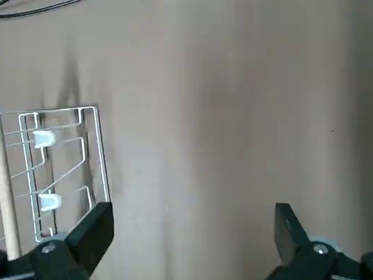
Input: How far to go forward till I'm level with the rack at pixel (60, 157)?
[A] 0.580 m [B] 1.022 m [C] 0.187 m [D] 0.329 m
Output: D
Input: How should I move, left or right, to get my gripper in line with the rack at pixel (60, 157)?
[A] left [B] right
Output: A
